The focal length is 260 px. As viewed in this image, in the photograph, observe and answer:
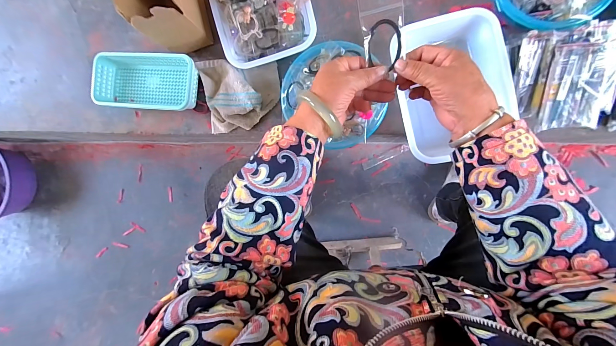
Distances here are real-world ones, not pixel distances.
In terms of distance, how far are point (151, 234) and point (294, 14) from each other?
32.65 inches

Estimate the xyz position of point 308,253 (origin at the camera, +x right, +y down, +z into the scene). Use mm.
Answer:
(0, 131, 428)

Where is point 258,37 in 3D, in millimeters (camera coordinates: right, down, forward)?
(-107, -293, 569)

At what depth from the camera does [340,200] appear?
2.690 ft

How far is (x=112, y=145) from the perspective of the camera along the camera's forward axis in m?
0.920

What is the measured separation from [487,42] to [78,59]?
3.301 feet

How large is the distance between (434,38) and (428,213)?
475 mm

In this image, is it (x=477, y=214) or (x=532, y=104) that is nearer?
(x=477, y=214)

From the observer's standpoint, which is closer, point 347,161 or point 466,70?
point 466,70

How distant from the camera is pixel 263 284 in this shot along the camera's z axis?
0.947 feet

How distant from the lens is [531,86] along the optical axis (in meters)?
0.517

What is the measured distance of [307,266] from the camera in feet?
1.390

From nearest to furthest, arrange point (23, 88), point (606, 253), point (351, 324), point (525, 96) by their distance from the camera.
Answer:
point (351, 324), point (606, 253), point (525, 96), point (23, 88)

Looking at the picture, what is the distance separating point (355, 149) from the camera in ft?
2.642

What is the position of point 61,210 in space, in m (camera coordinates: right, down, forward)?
(-0.857, 0.129, 0.917)

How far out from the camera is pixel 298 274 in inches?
16.03

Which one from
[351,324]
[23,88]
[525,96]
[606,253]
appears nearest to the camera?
[351,324]

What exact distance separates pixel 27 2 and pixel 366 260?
120.6cm

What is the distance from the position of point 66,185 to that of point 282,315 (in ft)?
3.532

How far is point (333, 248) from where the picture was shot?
79.2cm

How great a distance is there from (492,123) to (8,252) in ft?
4.966

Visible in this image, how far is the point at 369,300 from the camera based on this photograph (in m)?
0.248

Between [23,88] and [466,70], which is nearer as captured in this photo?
[466,70]
